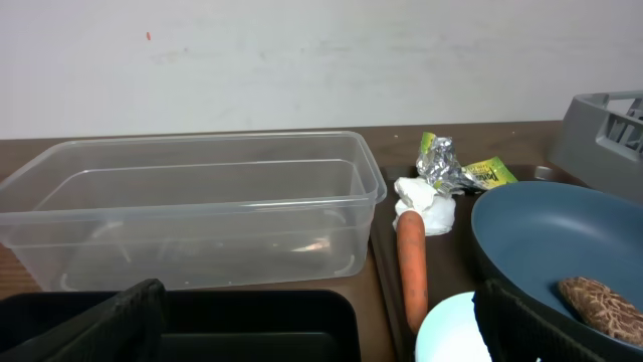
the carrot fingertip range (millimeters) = 232
